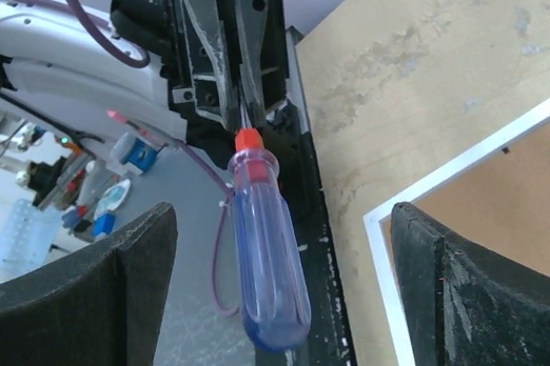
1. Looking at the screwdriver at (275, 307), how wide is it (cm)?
1.8 cm
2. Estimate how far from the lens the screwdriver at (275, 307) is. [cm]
12.4 cm
